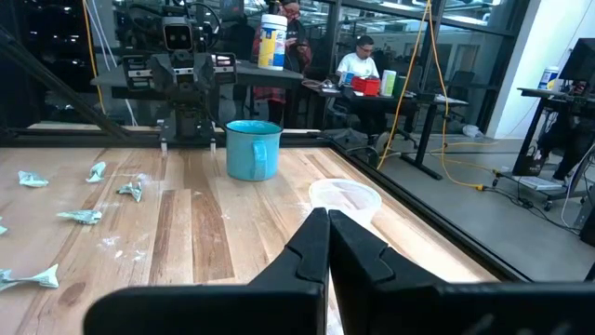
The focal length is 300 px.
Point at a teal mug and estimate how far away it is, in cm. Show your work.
Pixel: (253, 135)
Endpoints: (226, 150), (278, 150)
Span in pixels = 278 - 226 = 52 px
True span: about 9.8 cm
Distance = focal length * true span / span in pixels = 300 * 9.8 / 52 = 56.5 cm
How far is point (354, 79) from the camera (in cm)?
257.5
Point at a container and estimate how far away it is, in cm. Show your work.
Pixel: (273, 22)
Endpoints: (260, 41), (284, 43)
Span in pixels = sqrt((284 - 260)^2 + (43 - 41)^2) = 24 px
True span: about 10.3 cm
Distance = focal length * true span / span in pixels = 300 * 10.3 / 24 = 128.8 cm
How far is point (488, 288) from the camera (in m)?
0.035
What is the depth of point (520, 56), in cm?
388.5
